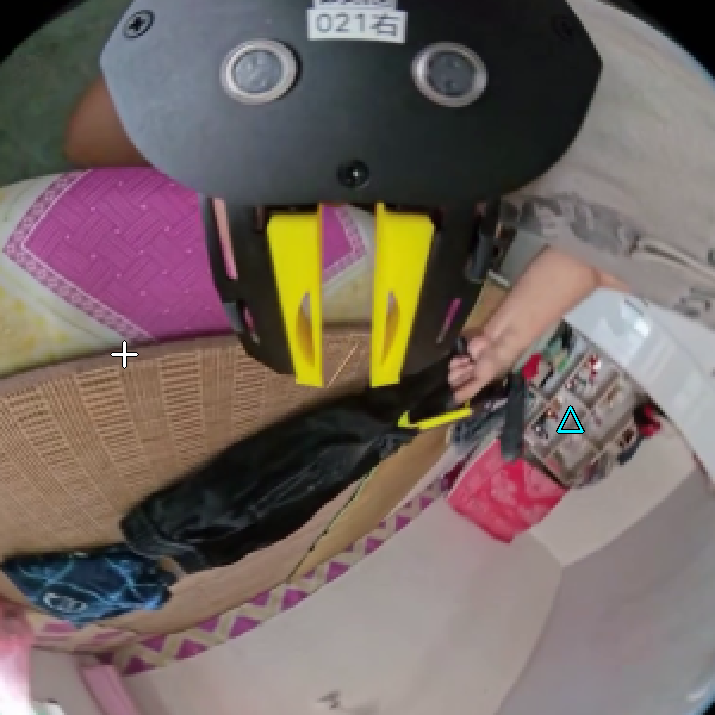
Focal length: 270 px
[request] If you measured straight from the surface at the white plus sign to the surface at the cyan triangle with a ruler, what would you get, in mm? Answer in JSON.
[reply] {"value_mm": 3533}
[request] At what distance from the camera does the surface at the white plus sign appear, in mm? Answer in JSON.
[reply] {"value_mm": 193}
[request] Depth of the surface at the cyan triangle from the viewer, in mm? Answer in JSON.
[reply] {"value_mm": 2458}
